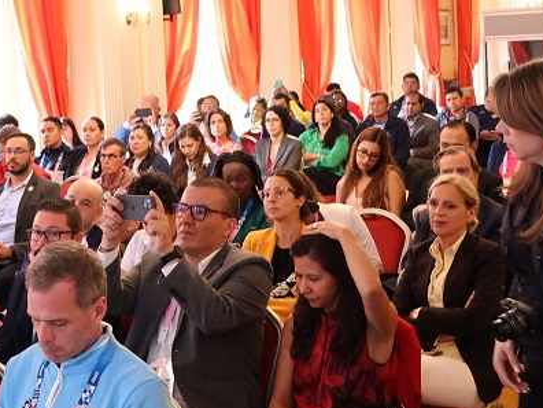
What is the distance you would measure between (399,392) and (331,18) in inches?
463

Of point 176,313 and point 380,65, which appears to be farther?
point 380,65

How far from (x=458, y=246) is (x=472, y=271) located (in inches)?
5.5

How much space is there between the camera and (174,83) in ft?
38.0

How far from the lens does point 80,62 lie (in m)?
10.4

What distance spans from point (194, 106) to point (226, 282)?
31.8 feet

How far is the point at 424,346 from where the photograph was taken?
399cm

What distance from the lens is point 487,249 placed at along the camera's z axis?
4.01 meters

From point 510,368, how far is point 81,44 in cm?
864

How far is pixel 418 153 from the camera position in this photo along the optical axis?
8398 millimetres

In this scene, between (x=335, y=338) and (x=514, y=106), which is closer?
(x=514, y=106)

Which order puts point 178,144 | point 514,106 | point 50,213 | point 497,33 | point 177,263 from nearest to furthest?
point 514,106 → point 177,263 → point 50,213 → point 178,144 → point 497,33

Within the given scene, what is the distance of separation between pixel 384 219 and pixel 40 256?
9.05 ft

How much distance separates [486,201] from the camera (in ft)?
16.0

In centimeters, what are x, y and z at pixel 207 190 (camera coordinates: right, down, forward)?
(-20, -4, 340)

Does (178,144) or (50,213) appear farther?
(178,144)

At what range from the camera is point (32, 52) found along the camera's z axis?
9977 mm

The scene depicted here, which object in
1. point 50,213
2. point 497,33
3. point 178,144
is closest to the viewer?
point 50,213

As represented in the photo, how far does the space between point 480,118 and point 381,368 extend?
813cm

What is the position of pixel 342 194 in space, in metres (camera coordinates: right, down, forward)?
(0.37, -0.05, 5.85)

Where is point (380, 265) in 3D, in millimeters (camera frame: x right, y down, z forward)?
(465, 263, 4842)

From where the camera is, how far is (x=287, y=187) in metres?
4.38

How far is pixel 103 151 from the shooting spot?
6.65m
